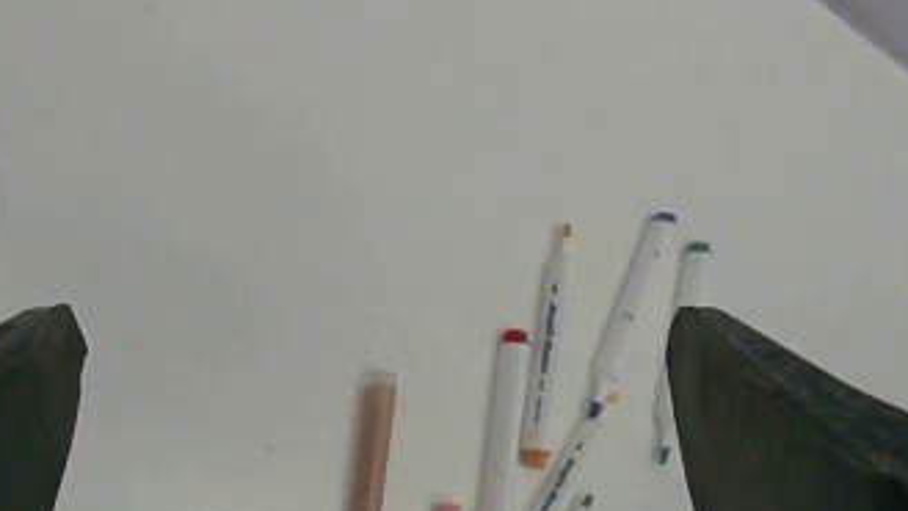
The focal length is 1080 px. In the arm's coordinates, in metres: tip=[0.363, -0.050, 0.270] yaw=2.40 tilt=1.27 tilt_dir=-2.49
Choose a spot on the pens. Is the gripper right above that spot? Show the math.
Pens: at (528, 457)
Going straight down, the gripper lands at: (21, 482)
Offset right in the picture ≈ 0.205 m
Offset up in the picture ≈ 0.018 m
Picture right, in the arm's axes = (cos(yaw), sin(yaw)) = (cos(2.40), sin(2.40)) = (-0.737, 0.675)
Picture up, in the arm's axes = (-sin(yaw), cos(yaw)) = (-0.675, -0.737)
Move = offset right × picture right + offset up × picture up = 0.205 × (-0.737, 0.675) + 0.018 × (-0.675, -0.737) = (-0.163, 0.125) m
New position = tip + move = (0.363, -0.050) + (-0.163, 0.125) = (0.200, 0.075) m
Length of the move = √((-0.163)² + 0.125²) = 0.205 m
Lined up (within 0.02 m)? 0.205 ≥ 0.02, so no
